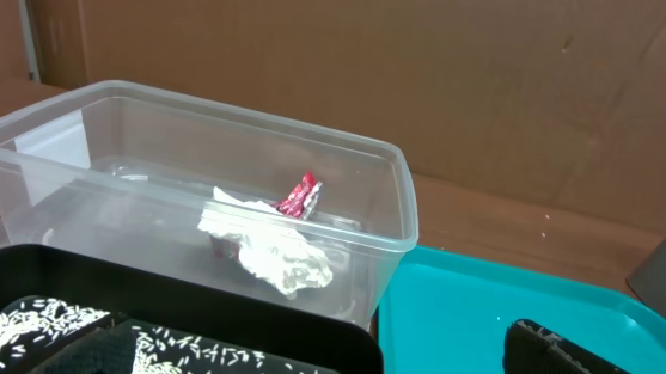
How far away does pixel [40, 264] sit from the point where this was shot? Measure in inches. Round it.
Maybe 10 in.
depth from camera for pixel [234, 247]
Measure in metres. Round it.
Its depth is about 0.27 m.
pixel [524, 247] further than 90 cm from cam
No.
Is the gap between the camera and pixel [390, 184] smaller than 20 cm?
No.
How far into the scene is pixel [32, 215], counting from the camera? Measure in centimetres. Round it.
It's roughly 28 cm from the lens.
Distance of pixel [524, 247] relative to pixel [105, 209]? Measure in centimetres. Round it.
approx 47 cm
